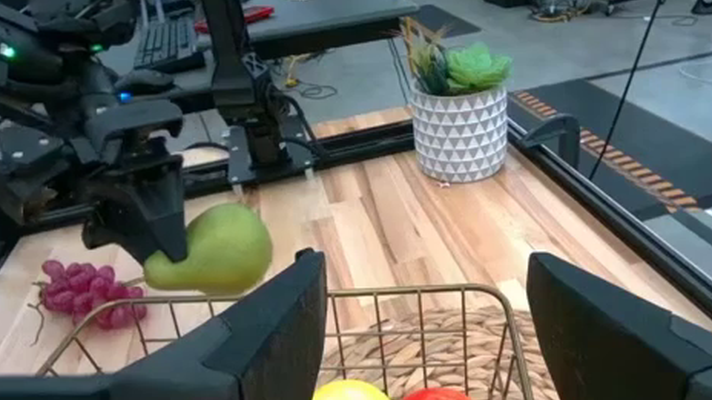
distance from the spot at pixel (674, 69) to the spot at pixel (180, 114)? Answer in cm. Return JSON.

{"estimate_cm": 343.9}

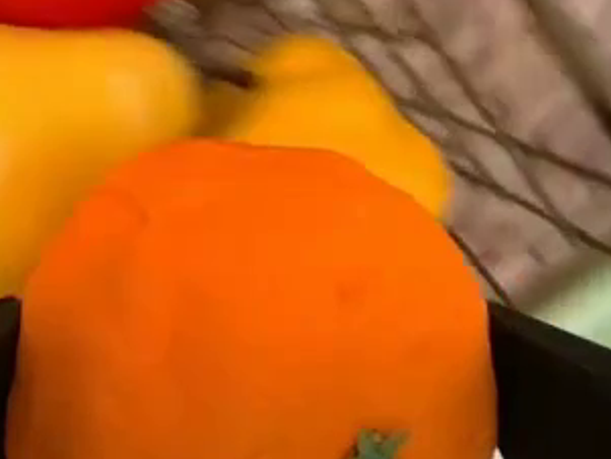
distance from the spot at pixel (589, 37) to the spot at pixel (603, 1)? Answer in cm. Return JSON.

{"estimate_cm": 1.1}

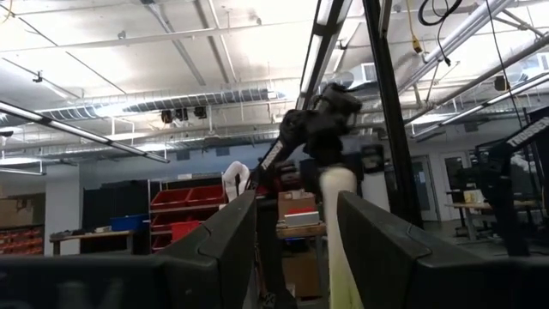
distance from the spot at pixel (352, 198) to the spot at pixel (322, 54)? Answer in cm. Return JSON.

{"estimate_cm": 291.5}

